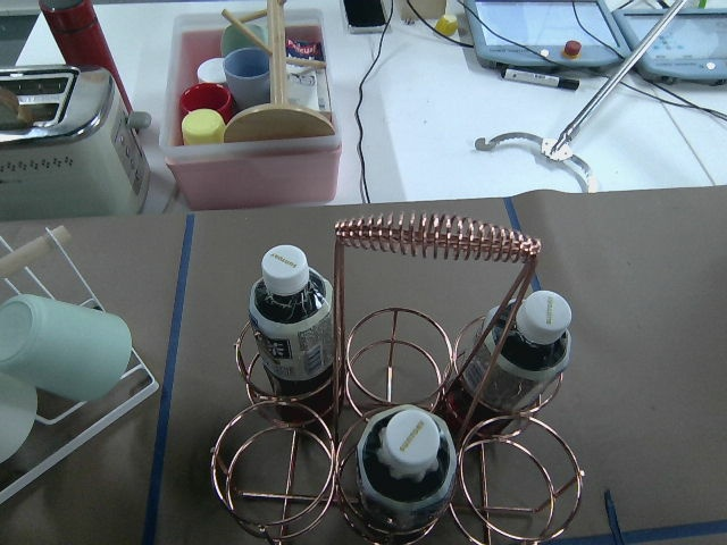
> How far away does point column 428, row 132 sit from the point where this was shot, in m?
From the lens, point column 428, row 132 is about 0.910 m away.
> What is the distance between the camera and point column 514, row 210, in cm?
The z-distance from the camera to point column 514, row 210 is 66.8 cm.
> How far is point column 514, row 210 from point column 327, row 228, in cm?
The Euclidean distance from point column 514, row 210 to point column 327, row 228 measures 23.6 cm.
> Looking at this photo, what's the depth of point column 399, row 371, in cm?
Point column 399, row 371 lies at roughly 53.9 cm from the camera.
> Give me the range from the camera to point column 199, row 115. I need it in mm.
The camera is separated from point column 199, row 115 by 736 mm.
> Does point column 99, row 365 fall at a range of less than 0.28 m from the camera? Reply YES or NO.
NO
